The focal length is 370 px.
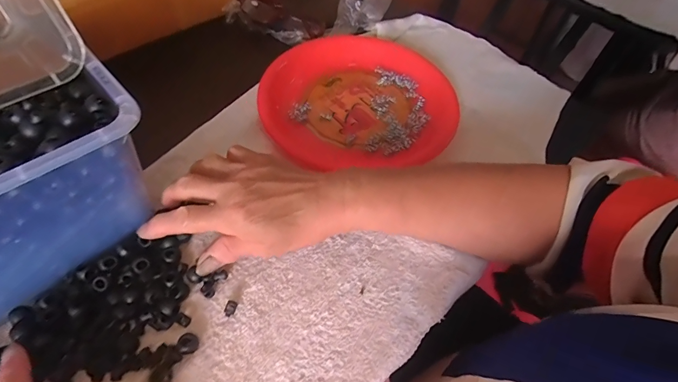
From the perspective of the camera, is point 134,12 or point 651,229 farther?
point 134,12

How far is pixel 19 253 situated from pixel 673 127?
43.20 inches

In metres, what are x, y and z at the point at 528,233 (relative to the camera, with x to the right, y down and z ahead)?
(0.161, 0.036, 0.317)

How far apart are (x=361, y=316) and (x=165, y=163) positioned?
25.6 centimetres

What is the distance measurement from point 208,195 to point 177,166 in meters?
0.111

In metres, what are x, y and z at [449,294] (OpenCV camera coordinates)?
(0.097, 0.091, 0.328)

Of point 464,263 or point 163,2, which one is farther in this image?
point 163,2

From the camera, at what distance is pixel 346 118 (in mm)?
440

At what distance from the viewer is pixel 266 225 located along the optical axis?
11.39 inches

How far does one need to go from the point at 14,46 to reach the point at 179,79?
11.99 inches

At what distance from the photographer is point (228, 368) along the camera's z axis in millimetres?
283

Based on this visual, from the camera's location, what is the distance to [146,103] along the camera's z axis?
0.655 meters

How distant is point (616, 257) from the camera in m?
0.269

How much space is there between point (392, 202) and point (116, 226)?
229 mm

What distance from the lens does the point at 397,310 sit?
31.7 cm

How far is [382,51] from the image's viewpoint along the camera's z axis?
1.623 feet

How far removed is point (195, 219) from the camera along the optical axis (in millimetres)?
292

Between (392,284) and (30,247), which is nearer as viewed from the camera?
(30,247)

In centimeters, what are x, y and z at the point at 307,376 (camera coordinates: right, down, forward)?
(-2.4, 14.1, 28.4)

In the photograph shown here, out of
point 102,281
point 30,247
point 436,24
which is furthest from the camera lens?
point 436,24

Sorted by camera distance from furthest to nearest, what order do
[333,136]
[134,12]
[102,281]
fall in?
1. [134,12]
2. [333,136]
3. [102,281]

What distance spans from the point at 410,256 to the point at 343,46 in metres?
0.287

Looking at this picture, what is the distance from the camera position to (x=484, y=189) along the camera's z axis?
307 mm
